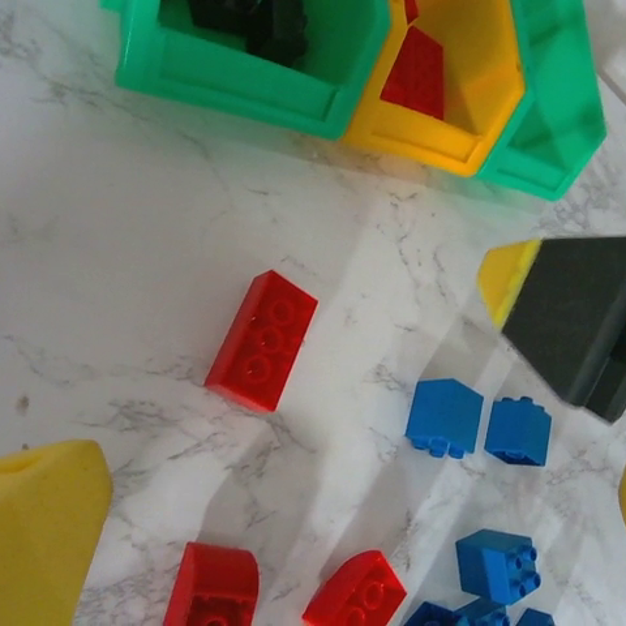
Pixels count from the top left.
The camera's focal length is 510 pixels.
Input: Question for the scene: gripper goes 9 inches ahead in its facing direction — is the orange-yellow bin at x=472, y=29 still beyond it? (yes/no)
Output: Yes.
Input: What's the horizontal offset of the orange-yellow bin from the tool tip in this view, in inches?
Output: right: 2.9
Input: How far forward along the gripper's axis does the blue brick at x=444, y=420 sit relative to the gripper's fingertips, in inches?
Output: 6.6
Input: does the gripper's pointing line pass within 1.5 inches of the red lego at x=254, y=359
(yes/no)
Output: No.
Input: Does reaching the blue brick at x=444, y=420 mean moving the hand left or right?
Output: right
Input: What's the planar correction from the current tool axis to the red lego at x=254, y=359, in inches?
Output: left: 2.1, down: 2.7
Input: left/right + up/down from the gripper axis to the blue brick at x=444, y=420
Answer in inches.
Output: right: 1.8, down: 5.3
